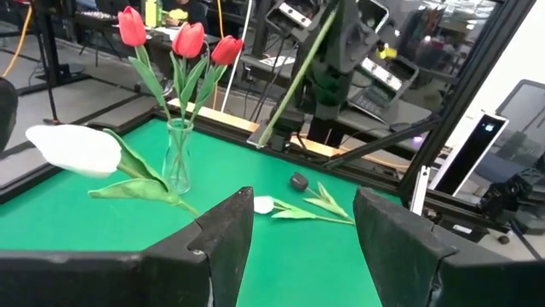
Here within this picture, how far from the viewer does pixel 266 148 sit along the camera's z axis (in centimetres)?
75.7

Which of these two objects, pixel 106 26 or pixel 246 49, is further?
pixel 106 26

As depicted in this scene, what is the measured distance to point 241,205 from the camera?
0.088 m

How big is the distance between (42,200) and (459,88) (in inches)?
31.94

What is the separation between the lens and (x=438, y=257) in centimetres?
5.8

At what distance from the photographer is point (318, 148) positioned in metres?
0.833

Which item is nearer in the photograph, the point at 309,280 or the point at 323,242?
the point at 309,280

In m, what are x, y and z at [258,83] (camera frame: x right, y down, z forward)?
(-0.068, -0.295, 1.127)

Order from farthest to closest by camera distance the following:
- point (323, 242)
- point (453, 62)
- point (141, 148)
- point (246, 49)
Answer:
point (453, 62)
point (246, 49)
point (141, 148)
point (323, 242)

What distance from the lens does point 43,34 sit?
2.159 metres

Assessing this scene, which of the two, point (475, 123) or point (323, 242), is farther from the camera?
point (475, 123)

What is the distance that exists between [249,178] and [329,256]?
0.248 metres

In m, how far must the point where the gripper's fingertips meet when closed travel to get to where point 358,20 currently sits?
0.232

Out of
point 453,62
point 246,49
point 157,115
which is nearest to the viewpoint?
point 157,115

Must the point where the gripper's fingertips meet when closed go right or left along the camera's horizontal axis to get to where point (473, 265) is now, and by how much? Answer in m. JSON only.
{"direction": "right", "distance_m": 0.026}

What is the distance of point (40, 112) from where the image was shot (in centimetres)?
209.9

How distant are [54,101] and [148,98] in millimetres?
753

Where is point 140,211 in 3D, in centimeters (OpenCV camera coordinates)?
(-23.6, 9.6, 48.3)

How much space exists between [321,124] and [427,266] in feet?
3.204

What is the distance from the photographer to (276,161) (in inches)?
29.04

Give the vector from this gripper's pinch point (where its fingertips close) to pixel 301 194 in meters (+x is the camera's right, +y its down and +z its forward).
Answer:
(0.050, 0.069, 0.535)

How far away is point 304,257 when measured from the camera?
1.599ft

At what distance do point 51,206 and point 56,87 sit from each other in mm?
2696

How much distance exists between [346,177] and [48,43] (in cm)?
269.4

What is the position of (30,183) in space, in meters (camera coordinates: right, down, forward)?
(-0.413, 0.046, 0.461)

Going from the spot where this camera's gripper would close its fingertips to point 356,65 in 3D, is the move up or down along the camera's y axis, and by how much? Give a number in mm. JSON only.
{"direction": "up", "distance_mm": 115}

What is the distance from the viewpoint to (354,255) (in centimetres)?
52.1
